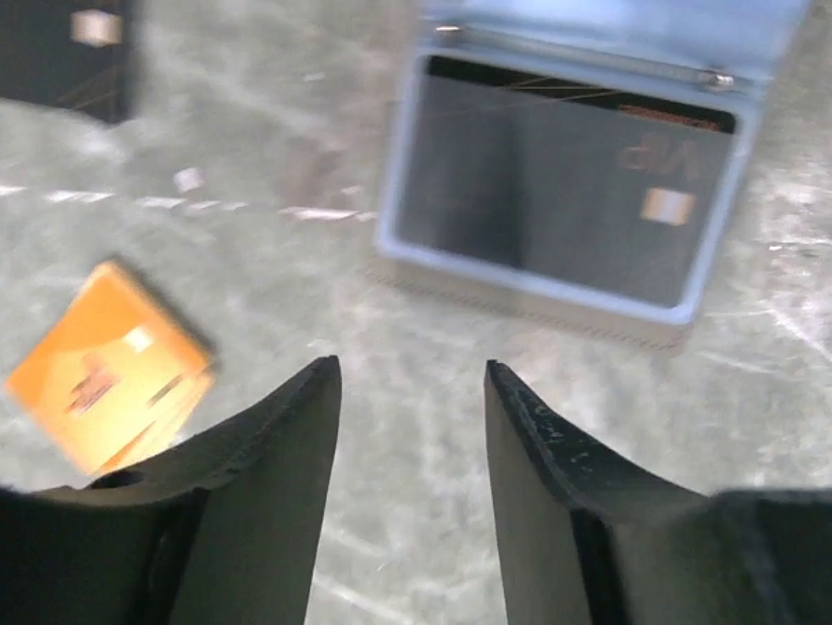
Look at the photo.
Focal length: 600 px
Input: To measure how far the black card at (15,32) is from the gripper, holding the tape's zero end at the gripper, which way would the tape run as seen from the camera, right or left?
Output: left
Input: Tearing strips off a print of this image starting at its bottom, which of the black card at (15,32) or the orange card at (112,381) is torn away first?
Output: the orange card
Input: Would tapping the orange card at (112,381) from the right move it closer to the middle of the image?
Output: no
